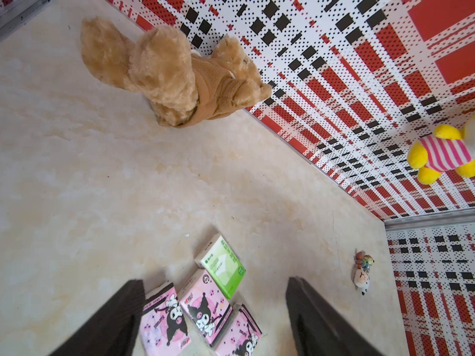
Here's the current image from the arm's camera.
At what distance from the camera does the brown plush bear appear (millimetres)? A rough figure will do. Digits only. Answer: 274
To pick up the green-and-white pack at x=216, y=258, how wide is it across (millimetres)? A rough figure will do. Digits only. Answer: 50
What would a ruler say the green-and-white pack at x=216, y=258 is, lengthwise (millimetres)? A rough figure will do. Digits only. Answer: 77
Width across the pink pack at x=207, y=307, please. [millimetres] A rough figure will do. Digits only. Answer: 54
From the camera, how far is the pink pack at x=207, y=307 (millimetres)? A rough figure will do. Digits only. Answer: 275
